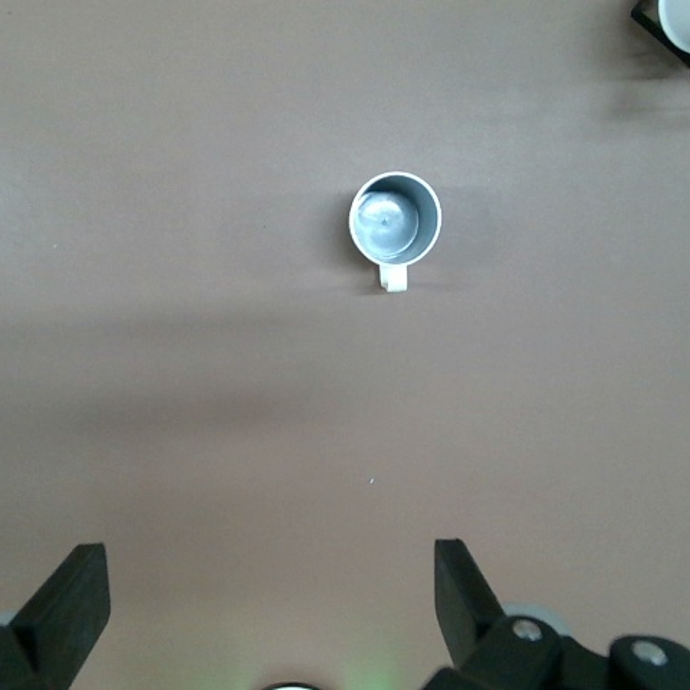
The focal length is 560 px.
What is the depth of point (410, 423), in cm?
63.0
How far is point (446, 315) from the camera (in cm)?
60.4
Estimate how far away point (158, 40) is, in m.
0.559
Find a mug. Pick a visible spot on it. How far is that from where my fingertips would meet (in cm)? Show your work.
Where the fingertips would meet: pixel (273, 549), depth ≈ 16.4 cm
Mug: pixel (394, 219), depth ≈ 58.2 cm
Forward = object depth - fingertip depth = 58.2 - 16.4 = 41.8 cm
Right of the fingertips ≈ 9.9 cm
Down from the fingertips ≈ -19.4 cm
Total distance = √(forward² + right² + down²) = √(41.8² + 9.9² + (-19.4)²) = 47.1 cm
